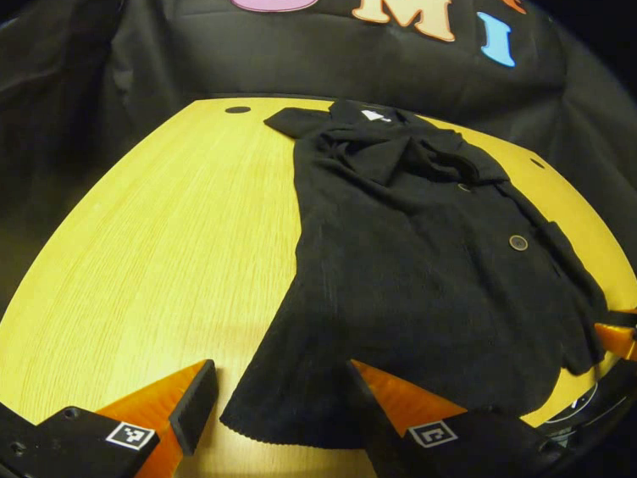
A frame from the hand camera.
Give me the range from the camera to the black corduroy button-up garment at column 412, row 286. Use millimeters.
The depth is 178 mm.
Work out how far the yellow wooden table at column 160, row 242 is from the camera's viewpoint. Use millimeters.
184 mm or so.
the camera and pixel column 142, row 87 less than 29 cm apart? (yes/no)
No
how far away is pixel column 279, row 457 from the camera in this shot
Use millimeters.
89 mm or so.
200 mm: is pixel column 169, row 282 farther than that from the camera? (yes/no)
No
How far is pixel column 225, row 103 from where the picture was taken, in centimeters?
52 cm, roughly.
